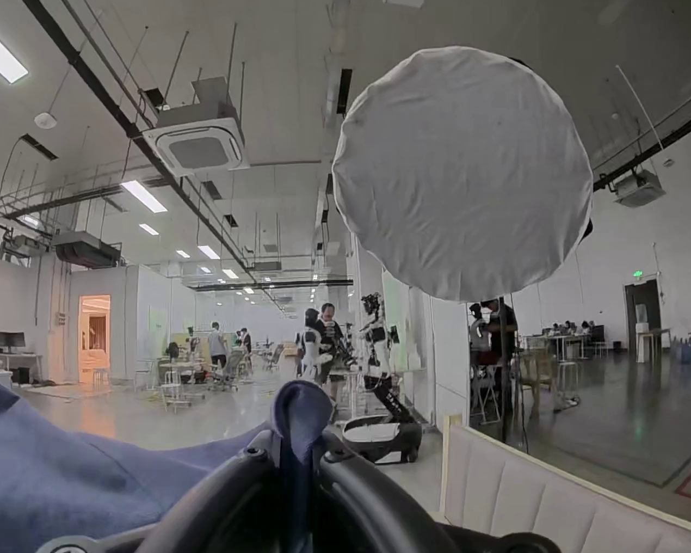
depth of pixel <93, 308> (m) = 5.8
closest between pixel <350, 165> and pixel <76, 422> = pixel <350, 165>
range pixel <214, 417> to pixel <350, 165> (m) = 4.4
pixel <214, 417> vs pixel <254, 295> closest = pixel <214, 417>
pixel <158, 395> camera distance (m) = 5.0
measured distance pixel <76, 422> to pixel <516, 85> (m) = 5.3
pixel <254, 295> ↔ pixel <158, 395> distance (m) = 3.2
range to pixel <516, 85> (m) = 0.6
